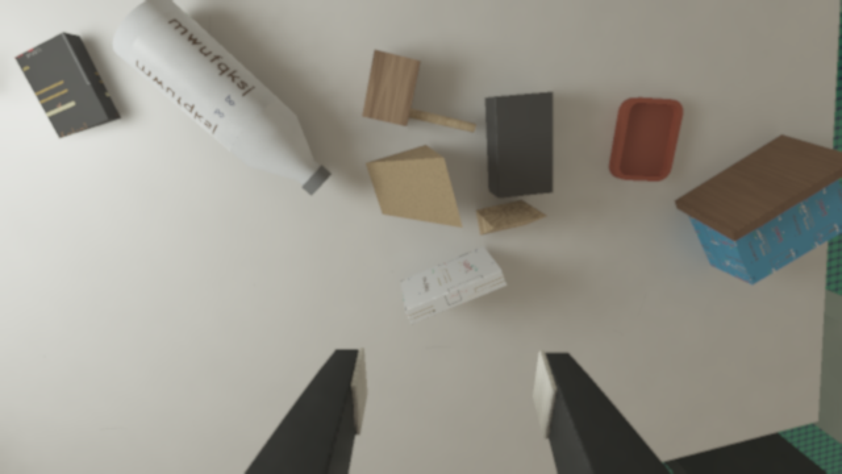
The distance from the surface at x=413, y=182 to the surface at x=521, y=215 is 117 mm.
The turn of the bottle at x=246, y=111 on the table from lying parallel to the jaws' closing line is 44°.
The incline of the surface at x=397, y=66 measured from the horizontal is 0°.
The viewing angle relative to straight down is 17°.
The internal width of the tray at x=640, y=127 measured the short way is 55 mm.
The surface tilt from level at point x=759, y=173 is 75°.
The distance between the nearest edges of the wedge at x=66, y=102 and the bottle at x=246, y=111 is 43 mm.
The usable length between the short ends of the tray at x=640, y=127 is 76 mm.
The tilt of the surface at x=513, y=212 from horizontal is 90°.
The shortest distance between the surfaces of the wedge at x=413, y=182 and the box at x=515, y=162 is 53 mm.
